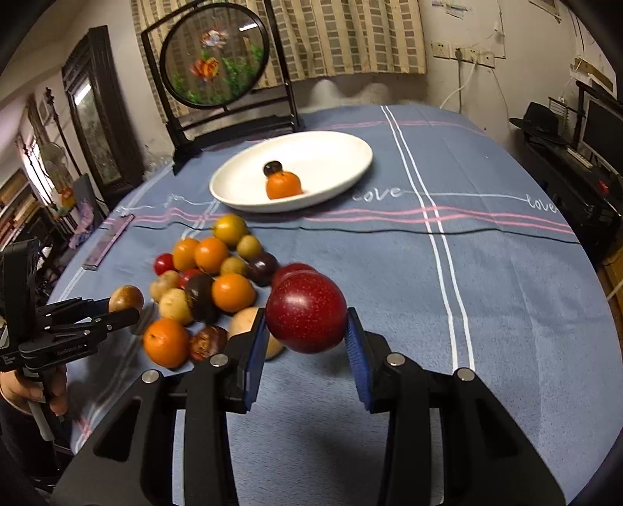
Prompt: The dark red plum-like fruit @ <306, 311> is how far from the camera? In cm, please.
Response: The camera is 9.7 cm from the dark red plum-like fruit @ <306, 311>.

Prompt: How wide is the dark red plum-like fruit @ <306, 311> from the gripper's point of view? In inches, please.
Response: Around 1.4 in across.

